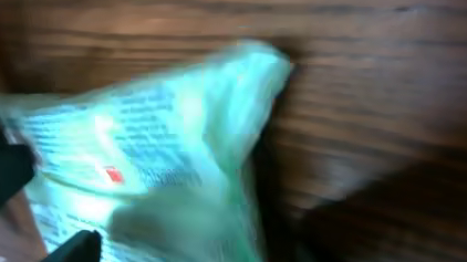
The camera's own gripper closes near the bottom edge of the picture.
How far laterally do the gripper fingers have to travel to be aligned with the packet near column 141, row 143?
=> left: 1.6cm
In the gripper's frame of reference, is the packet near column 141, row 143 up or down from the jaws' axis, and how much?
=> up: 2.3cm
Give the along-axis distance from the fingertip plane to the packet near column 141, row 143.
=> 1.8cm
